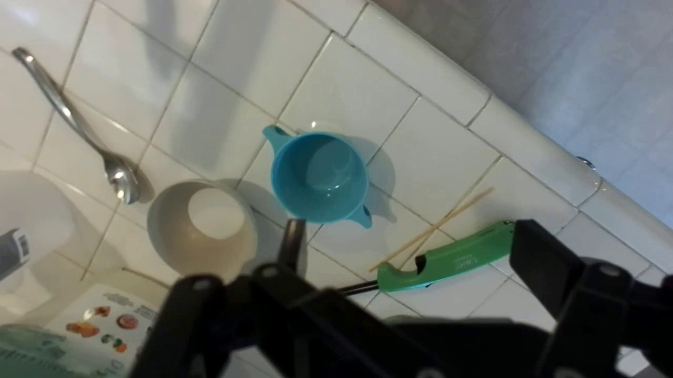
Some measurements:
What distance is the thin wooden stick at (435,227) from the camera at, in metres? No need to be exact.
0.46 m
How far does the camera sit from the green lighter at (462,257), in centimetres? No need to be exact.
44 cm
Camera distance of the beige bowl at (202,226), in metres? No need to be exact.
0.48 m
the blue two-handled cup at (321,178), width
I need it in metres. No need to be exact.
0.10 m
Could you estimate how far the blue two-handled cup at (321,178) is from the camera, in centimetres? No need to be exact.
44 cm
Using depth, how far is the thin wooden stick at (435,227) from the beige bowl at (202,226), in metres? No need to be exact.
0.29 m
